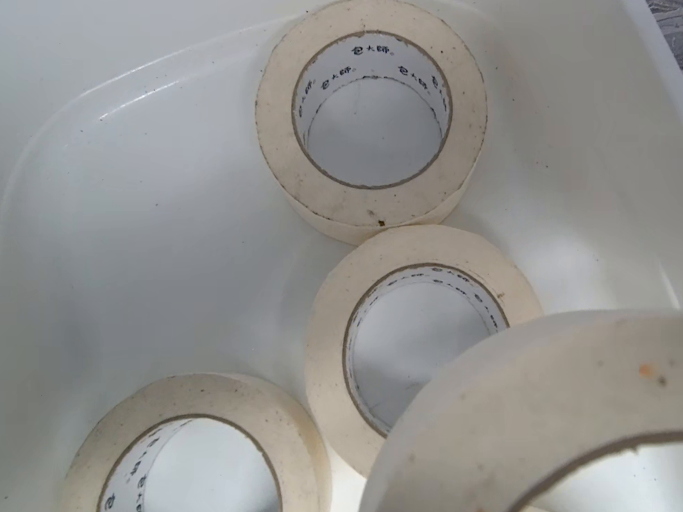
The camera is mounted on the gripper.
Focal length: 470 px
Question: Looking at a transparency of this image from its reverse side, is the shallow off-white plastic storage box at (57, 239) to the left or right?
Answer: Right.

Question: A puck slides from the shallow off-white plastic storage box at (57, 239) horizontally toward the right border of the image. Will it go over the image's central vertical line?
Answer: Yes.

